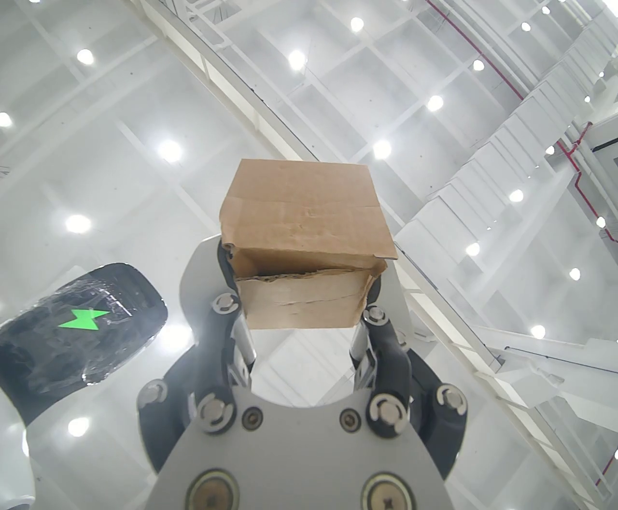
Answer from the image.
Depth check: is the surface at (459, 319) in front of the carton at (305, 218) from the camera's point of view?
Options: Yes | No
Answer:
No
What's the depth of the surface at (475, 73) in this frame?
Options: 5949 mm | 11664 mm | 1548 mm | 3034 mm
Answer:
5949 mm
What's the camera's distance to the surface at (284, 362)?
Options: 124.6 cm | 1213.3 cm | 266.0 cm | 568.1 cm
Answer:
568.1 cm
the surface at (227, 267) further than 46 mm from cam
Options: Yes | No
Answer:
Yes
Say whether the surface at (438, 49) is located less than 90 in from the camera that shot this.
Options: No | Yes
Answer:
No
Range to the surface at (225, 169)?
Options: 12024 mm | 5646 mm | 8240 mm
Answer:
5646 mm
